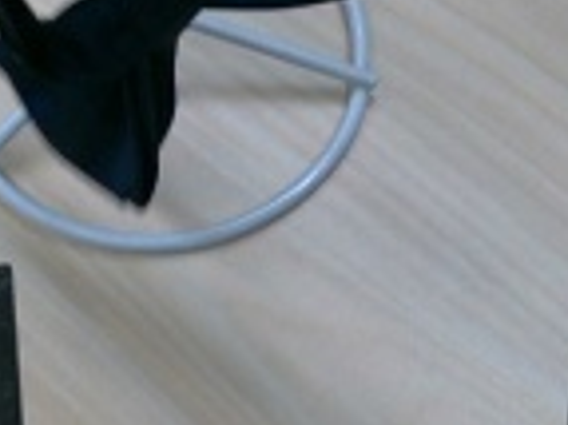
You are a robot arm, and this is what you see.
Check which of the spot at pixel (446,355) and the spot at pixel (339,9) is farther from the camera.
the spot at pixel (339,9)

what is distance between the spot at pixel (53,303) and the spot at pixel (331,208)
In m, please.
~0.09 meters

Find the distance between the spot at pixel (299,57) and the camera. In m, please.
~0.28 meters

